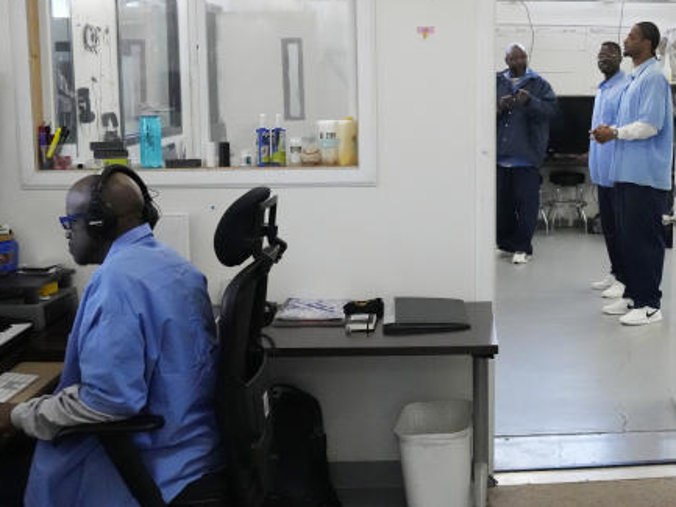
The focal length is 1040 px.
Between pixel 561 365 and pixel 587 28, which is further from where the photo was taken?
pixel 587 28

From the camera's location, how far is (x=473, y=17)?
11.4 feet

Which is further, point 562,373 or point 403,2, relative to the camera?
point 562,373

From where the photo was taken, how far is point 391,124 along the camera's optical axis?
3569mm

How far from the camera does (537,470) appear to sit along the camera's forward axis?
12.4 ft

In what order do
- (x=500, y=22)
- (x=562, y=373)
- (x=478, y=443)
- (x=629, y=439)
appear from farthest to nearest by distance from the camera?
(x=500, y=22) > (x=562, y=373) > (x=629, y=439) > (x=478, y=443)

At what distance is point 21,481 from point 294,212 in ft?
4.17

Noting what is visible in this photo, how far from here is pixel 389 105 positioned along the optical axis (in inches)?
140

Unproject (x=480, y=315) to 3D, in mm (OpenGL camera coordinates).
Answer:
(467, -205, -3379)

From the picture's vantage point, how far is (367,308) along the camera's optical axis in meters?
3.42

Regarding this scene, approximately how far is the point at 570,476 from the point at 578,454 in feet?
0.67

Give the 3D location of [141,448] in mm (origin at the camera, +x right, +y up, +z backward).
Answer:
(-468, -472, -2596)

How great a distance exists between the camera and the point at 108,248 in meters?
2.66

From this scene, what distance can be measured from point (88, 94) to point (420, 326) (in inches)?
64.5

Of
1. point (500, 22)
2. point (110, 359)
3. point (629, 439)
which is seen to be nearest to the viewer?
point (110, 359)

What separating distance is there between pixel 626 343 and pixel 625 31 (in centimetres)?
435

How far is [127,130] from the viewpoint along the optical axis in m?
4.08

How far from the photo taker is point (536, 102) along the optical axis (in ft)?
22.9

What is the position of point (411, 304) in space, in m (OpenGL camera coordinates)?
(0.25, -0.17, -3.45)

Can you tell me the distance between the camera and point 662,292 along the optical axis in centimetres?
631

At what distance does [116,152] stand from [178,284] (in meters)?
1.22

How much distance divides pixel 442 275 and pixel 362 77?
2.42 feet

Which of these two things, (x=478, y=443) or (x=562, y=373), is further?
(x=562, y=373)
